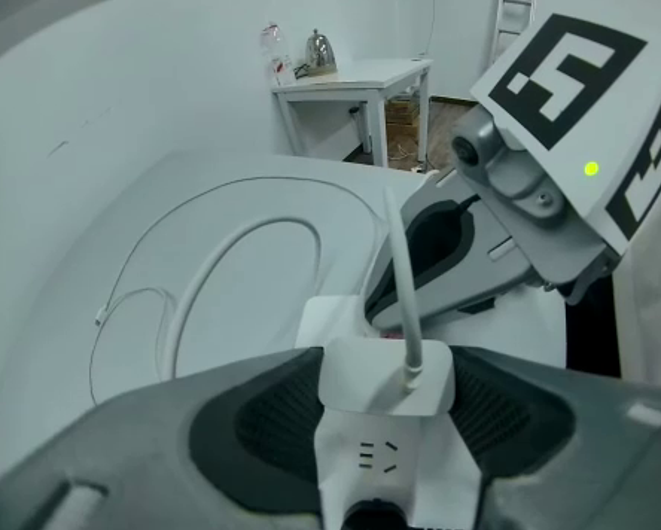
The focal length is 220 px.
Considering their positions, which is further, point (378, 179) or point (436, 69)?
point (436, 69)

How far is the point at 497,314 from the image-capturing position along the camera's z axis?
0.161 m

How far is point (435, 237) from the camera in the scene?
5.25 inches

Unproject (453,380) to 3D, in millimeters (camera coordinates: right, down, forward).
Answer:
(46, 47, 76)

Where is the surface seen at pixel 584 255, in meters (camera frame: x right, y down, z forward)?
(0.089, -0.001, 0.048)

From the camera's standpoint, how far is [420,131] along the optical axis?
140.1 centimetres

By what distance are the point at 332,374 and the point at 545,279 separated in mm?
92

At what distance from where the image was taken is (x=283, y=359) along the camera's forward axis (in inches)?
3.08

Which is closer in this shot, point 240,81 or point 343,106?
point 240,81

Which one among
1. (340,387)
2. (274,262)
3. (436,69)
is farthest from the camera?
(436,69)

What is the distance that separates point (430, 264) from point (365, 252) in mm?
106

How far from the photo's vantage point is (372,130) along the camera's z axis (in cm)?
85.5

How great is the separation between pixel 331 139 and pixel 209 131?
2.867 feet

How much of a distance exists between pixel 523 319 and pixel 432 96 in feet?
11.258

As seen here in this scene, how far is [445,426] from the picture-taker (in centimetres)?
13.0

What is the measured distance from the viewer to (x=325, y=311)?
177mm

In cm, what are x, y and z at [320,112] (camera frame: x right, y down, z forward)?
(-10.0, -95.8, 125.7)

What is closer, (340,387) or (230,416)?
(230,416)

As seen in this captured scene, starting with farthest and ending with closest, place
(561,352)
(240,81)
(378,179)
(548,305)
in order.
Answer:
(240,81) → (378,179) → (548,305) → (561,352)

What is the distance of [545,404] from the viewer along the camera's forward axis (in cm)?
3.3

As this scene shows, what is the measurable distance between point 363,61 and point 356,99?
28.80 inches

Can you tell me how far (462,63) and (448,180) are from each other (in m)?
3.321

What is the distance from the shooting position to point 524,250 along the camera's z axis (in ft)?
0.232
